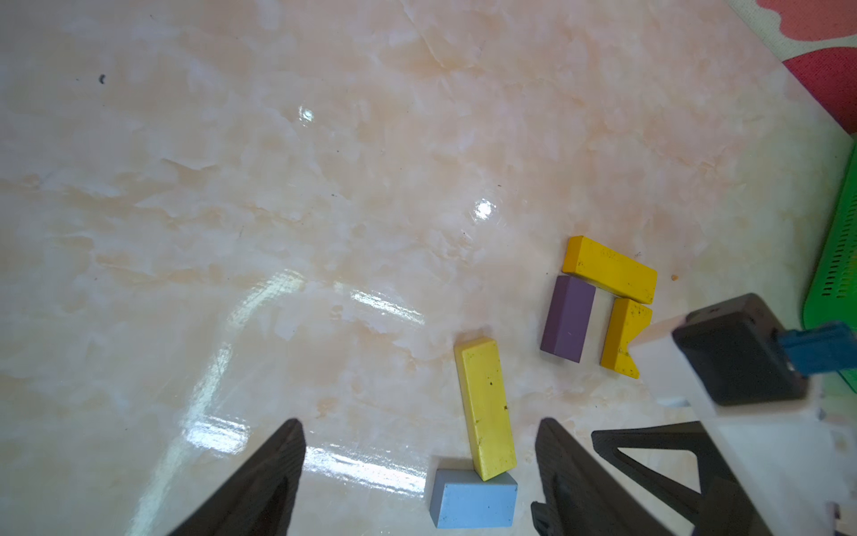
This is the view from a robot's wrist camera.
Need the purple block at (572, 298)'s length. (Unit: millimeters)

60 mm

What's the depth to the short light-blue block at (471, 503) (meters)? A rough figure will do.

0.21 m

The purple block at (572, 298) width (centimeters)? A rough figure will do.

3 cm

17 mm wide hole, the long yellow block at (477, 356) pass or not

No

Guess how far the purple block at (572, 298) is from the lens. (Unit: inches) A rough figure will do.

9 in

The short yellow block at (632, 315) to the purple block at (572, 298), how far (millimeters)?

67 mm

